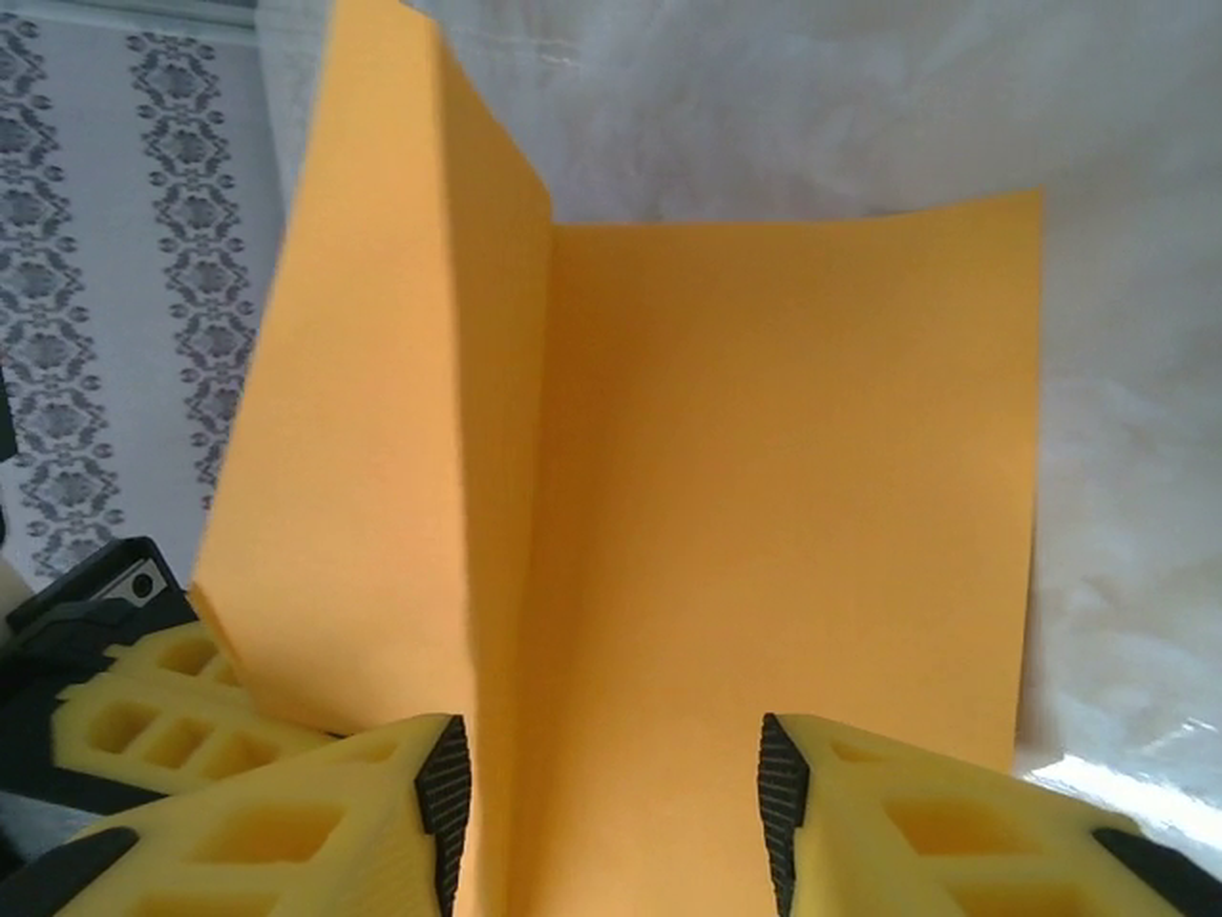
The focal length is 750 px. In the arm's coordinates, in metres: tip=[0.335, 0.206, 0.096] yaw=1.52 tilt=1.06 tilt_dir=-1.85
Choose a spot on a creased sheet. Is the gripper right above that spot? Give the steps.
Creased sheet: at (766, 499)
Spot straight below the gripper: (1014, 605)
Gap right in the image ≈ -0.046 m
Gap up in the image ≈ 0.011 m
Image right, in the arm's axes = (cos(yaw), sin(yaw)) = (cos(1.52), sin(1.52)) = (0.051, 0.999)
Image up, in the arm's axes = (-sin(yaw), cos(yaw)) = (-0.999, 0.051)
Move = gap right × image right + gap up × image up = -0.046 × (0.051, 0.999) + 0.011 × (-0.999, 0.051) = (-0.013, -0.045) m
New position = tip + move = (0.335, 0.206) + (-0.013, -0.045) = (0.322, 0.161) m
Distance to move = √((-0.013)² + (-0.045)²) = 0.047 m
Lined up (within 0.02 m)? 0.047 ≥ 0.02, so no
